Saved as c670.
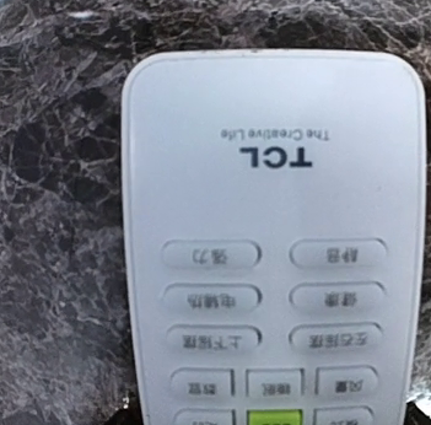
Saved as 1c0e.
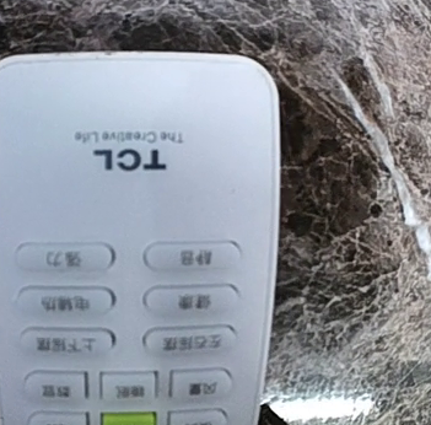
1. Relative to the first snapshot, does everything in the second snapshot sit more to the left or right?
Left
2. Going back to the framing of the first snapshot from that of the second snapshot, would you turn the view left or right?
Left
